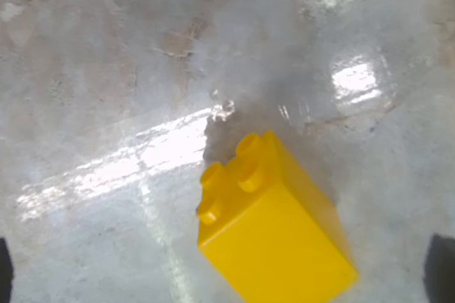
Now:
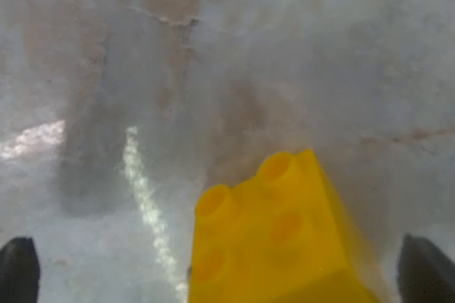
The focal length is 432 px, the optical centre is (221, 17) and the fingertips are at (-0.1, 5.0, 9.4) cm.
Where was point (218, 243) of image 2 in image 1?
[212, 194]
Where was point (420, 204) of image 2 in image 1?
[351, 167]
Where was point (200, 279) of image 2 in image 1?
[203, 215]
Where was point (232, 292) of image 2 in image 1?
[220, 213]
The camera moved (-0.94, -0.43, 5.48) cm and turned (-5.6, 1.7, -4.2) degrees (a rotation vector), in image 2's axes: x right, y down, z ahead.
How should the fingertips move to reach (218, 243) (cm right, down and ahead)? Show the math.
In image 1: (212, 194)
Lens distortion: small
Corrected for the turn = (212, 194) rotated by (5.6, -1.7, 4.2) degrees = (189, 145)
Shift in y = 145 - 243 = -98 px
Pixels from centre = 145 - 17 = 128 px
Depth = (focal length · move down - pixels from centre · move ahead) / shift = (432 · (-0.43) - 128 · 5.48) / (-98) = (-185.76 - 701.44) / (-98) = -887.2 / (-98) = 9.1 cm
Right of the camera ≈ 0.0 cm
Down from the camera ≈ 4.4 cm
From the fingertips = (right, down, depth) - fingertips = (0.0, 4.4, 9.1) - (-0.1, 5.0, 9.4) = (0.1, -0.6, -0.3) cm
Between the fingers? yes
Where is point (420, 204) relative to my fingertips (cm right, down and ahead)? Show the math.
In image 1: (351, 167)
Lens distortion: small
Corrected for the turn = (351, 167) rotated by (5.6, -1.7, 4.2) degrees = (324, 128)
Shift in x = 324 - 420 = -96 px
Pixels from centre = 324 - 221 = 103 px
Depth = (focal length · move right - pixels from centre · move ahead) / shift = (432 · (-0.94) - 103 · 5.48) / (-96) = (-406.08 - 564.44) / (-96) = -970.52 / (-96) = 10.1 cm
Right of the camera ≈ 4.7 cm
Down from the camera ≈ 4.1 cm
From the fingertips = (right, down, depth) - fingertips = (4.7, 4.1, 10.1) - (-0.1, 5.0, 9.4) = (4.8, -0.9, 0.7) cm
Between the fingers? maybe
